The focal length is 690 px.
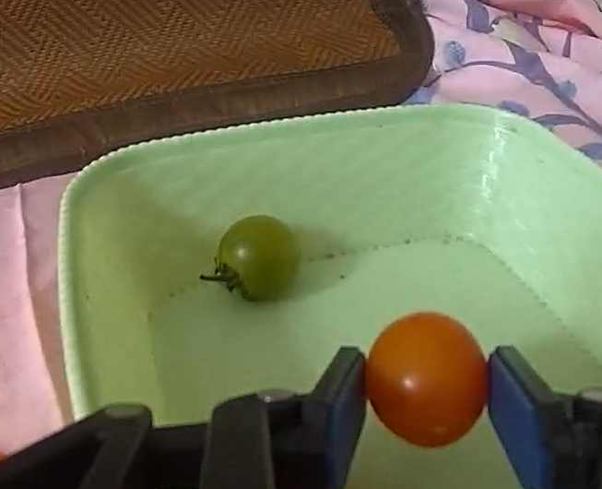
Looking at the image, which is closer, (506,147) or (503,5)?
(506,147)

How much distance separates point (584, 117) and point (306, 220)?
0.216 m

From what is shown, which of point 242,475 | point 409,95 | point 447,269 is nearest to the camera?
point 242,475

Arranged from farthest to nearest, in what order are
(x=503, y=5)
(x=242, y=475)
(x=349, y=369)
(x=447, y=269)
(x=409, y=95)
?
(x=503, y=5) > (x=409, y=95) > (x=447, y=269) > (x=349, y=369) > (x=242, y=475)

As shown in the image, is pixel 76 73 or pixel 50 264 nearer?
pixel 50 264

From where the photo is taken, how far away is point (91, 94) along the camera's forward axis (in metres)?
0.365

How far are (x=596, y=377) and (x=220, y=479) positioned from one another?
0.161m

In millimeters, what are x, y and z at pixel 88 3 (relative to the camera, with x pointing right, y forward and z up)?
(-126, 362, 132)

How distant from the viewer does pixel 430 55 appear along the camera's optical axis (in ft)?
1.372

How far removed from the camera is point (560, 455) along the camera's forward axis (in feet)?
0.315

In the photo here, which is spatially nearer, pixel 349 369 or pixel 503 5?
pixel 349 369

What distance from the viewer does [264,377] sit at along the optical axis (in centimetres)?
20.6

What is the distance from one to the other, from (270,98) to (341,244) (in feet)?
0.476

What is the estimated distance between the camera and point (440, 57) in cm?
41.9

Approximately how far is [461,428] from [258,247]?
0.102 meters

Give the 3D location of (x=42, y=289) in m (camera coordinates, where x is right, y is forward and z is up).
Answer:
(-0.094, 0.237, -0.017)

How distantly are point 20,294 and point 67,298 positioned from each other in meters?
0.092

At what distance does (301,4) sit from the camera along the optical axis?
1.356 feet

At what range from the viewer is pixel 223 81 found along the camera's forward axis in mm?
365

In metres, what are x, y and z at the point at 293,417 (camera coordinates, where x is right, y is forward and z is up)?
(-0.002, 0.108, -0.028)

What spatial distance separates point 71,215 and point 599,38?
1.380ft

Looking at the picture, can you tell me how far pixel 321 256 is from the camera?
248 millimetres

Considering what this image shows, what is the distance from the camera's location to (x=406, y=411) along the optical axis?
13.4 cm
